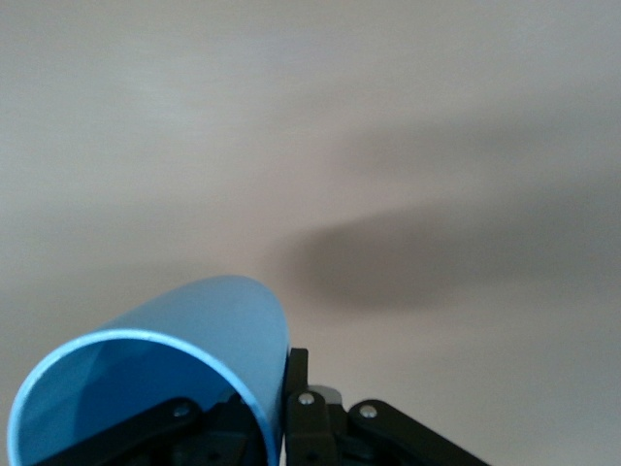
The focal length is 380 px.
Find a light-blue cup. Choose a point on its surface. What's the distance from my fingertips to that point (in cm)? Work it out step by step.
Where the fingertips would meet: pixel (288, 371), depth ≈ 16.4 cm
Light-blue cup: pixel (210, 339), depth ≈ 10.9 cm
Forward = object depth - fingertip depth = 10.9 - 16.4 = -5.5 cm
Right of the fingertips ≈ -1.9 cm
Down from the fingertips ≈ -2.9 cm
Straight-line distance = √(forward² + right² + down²) = √((-5.5)² + (-1.9)² + (-2.9)²) = 6.5 cm
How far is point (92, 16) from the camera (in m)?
0.237
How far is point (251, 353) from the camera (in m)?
0.119
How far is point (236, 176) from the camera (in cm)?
26.1
